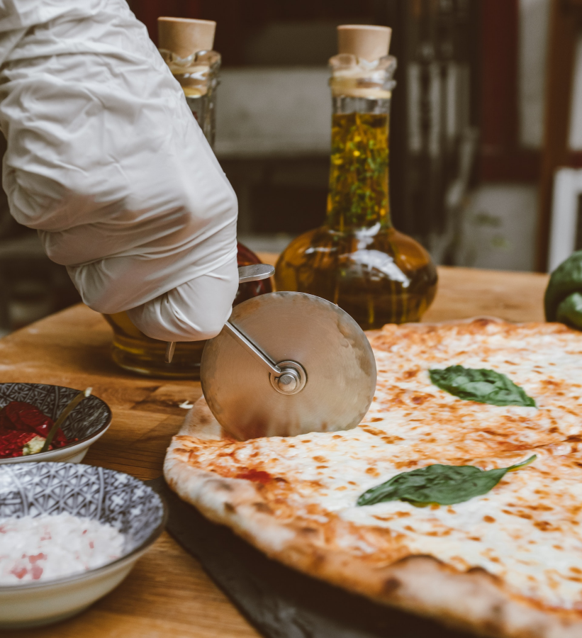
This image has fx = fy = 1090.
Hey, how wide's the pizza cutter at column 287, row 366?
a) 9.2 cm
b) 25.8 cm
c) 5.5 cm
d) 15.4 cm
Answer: a
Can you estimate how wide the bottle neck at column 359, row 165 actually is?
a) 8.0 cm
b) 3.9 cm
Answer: b
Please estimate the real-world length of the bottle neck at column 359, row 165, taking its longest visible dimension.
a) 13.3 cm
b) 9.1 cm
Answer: b
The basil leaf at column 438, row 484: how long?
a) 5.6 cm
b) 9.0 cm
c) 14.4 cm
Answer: b
